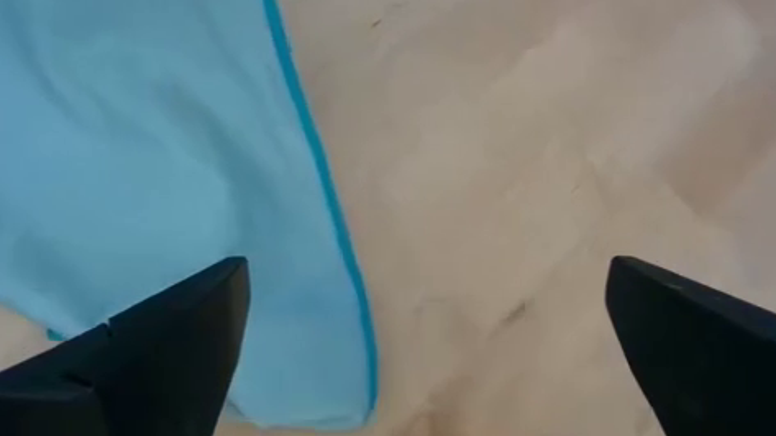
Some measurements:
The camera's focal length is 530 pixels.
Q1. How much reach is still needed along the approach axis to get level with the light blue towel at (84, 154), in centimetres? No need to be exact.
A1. 12 centimetres.

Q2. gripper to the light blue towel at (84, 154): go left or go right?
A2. Left.

